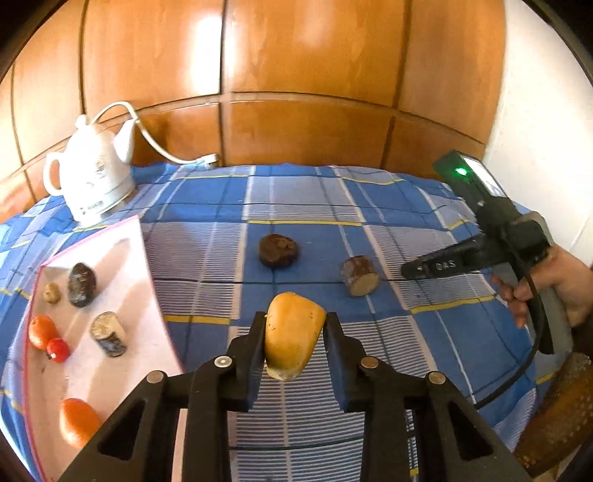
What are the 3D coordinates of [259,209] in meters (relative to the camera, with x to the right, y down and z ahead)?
(-0.053, -0.073, 0.331)

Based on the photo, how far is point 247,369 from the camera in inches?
2.91

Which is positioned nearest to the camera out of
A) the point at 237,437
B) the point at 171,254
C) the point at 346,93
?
the point at 237,437

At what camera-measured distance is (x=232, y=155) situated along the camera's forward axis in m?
0.464

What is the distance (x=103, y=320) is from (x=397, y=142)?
638 millimetres

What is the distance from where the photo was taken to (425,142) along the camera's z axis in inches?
18.57

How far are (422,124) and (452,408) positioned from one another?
61.3cm

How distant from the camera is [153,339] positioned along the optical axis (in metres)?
0.162

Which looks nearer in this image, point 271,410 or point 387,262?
point 271,410

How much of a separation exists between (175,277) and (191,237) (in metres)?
0.071

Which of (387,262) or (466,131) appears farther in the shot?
(466,131)

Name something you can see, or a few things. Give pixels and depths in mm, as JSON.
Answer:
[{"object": "checked cloth", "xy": [371, 208], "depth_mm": 363}, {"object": "white tray", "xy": [122, 267], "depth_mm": 216}]

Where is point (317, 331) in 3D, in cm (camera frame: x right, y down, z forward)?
(1.1, 3.5, 10.6)

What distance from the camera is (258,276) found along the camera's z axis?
236 millimetres

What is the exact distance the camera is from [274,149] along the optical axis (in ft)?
1.531

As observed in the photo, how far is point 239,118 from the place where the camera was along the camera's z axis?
40.8cm

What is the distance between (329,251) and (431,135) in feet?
1.587

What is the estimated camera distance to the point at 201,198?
343 millimetres
